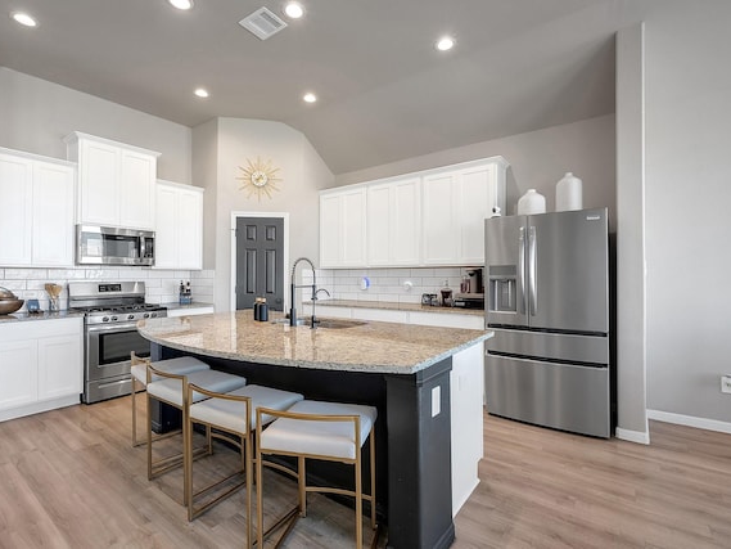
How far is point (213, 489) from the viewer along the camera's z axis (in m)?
2.26

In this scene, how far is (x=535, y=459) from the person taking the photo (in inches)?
107

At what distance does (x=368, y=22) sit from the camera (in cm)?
313

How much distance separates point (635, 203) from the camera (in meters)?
3.05

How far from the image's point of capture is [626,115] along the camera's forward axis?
10.2 ft

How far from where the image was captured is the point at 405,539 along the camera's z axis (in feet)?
5.39

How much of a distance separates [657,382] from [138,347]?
16.6ft

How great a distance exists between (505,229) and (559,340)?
104 cm

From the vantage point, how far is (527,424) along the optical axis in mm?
3368

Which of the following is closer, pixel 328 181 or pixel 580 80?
pixel 580 80

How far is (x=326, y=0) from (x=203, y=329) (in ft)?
8.40

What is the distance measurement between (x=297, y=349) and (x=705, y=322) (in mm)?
3485

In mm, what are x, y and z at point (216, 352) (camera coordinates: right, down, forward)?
(-698, 367, 1780)

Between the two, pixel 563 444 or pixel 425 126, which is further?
pixel 425 126

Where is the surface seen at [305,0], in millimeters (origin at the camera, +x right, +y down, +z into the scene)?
(-455, -2049, 2868)

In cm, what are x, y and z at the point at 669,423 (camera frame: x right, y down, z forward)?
(264, 129, 339)

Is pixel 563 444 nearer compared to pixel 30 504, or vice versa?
pixel 30 504

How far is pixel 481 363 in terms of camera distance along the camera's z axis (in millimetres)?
2352

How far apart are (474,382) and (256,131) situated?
4361 millimetres

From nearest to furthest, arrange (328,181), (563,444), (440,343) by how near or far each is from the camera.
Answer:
(440,343)
(563,444)
(328,181)

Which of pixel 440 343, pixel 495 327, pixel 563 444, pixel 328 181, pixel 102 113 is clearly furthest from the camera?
pixel 328 181

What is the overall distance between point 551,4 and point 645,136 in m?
1.48

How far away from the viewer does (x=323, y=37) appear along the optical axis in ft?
10.9
